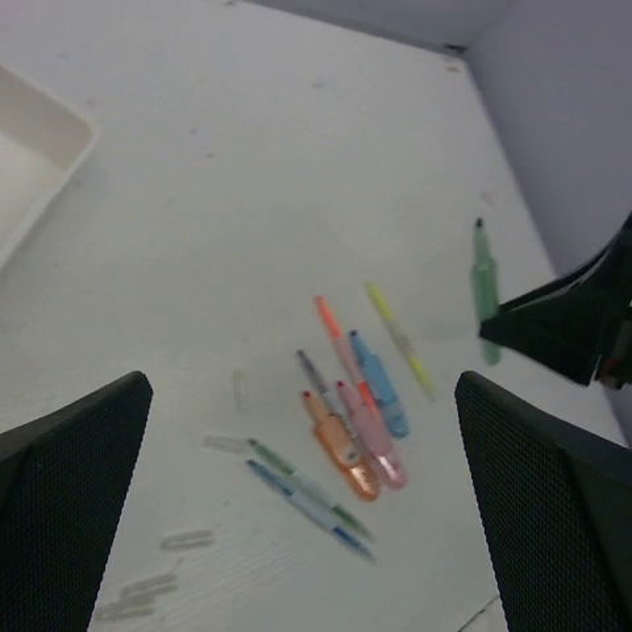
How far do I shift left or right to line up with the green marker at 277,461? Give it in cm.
3 cm left or so.

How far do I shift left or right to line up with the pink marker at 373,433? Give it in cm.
5 cm right or so.

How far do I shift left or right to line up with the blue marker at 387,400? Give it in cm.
7 cm right or so.

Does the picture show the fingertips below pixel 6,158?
Yes.

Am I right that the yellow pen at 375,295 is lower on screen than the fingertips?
No.

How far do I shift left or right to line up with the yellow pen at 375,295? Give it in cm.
7 cm right or so.

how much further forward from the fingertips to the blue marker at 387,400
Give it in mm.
Something like 192 mm.

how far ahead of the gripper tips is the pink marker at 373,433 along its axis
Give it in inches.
I'd say 6 in.

